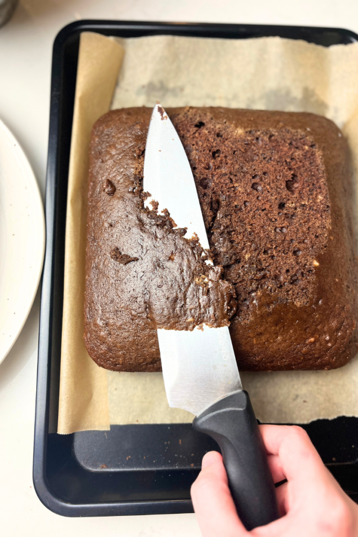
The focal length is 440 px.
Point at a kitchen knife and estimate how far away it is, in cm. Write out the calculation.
Location: (207, 348)
Edges: (153, 109), (249, 528)
Size in the image = sqrt((249 - 153)**2 + (528 - 109)**2) = 430 px
Actual size ~ 30.3 cm
Depth = focal length * actual size / size in the image = 440 * 30.3 / 430 = 31.0 cm
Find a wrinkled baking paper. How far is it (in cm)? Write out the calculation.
Location: (73, 350)
Edges: (73, 430), (92, 36)
Size in the image = sqrt((92 - 73)**2 + (430 - 36)**2) = 394 px
Actual size ~ 33.5 cm
Depth = focal length * actual size / size in the image = 440 * 33.5 / 394 = 37.4 cm
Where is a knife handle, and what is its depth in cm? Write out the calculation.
Location: (242, 457)
Edges: (223, 397), (264, 524)
Size in the image = sqrt((264 - 223)**2 + (524 - 397)**2) = 133 px
Actual size ~ 8.6 cm
Depth = focal length * actual size / size in the image = 440 * 8.6 / 133 = 28.5 cm
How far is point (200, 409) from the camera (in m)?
0.303
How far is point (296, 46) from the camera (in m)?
0.410
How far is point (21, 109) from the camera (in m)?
0.413
